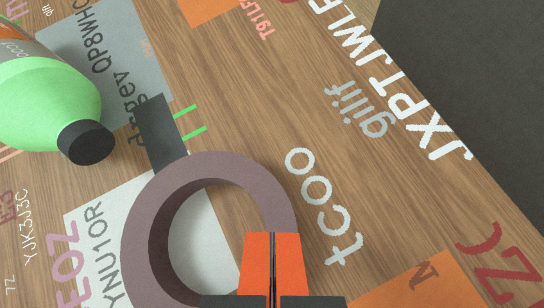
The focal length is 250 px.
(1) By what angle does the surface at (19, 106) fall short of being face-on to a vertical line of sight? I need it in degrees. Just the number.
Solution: 34
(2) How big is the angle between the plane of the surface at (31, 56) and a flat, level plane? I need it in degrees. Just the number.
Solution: 46
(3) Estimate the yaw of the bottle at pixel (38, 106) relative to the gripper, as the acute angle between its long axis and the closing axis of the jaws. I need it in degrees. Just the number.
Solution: 36
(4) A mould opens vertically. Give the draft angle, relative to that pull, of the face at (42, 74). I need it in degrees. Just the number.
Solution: 40
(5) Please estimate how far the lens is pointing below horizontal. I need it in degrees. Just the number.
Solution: 71
